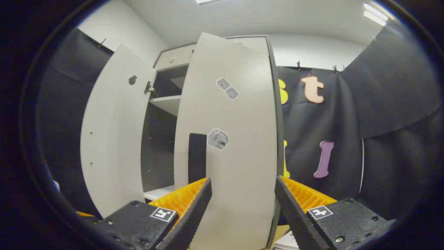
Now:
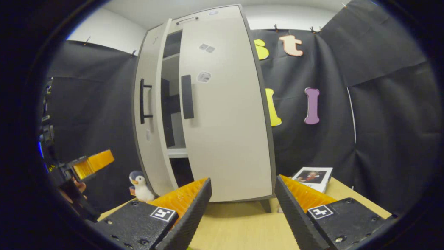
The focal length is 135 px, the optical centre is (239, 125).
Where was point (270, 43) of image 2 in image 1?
[290, 85]
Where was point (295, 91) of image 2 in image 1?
[310, 144]
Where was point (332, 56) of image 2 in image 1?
[352, 103]
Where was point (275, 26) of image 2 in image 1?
[298, 64]
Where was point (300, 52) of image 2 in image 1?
[321, 98]
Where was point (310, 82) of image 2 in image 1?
[327, 133]
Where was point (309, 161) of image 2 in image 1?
hidden
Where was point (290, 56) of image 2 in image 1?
[310, 102]
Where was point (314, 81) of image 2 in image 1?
[330, 132]
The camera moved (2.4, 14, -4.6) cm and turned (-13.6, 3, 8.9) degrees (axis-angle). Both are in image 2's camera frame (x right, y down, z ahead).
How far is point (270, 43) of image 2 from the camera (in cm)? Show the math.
In image 1: (290, 85)
Lens distortion: too large to triangulate
Depth by eye ≈ 88.8 cm
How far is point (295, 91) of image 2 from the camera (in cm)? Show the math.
In image 1: (310, 144)
Lens distortion: too large to triangulate
Depth by eye ≈ 83.5 cm
